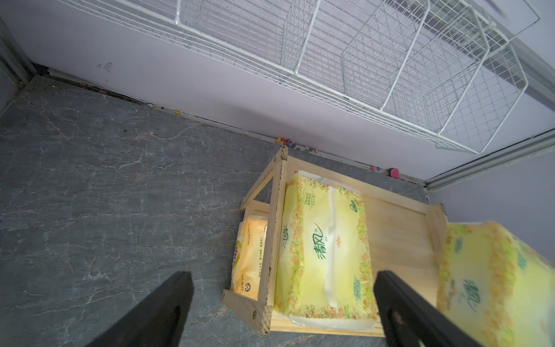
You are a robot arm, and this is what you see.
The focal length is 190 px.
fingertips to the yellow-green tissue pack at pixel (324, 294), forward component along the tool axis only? 0.048 meters forward.
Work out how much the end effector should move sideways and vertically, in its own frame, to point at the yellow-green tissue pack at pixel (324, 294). The sideways and vertical offset from the gripper's axis to the yellow-green tissue pack at pixel (324, 294) is 0.041 meters right and 0.085 meters down.
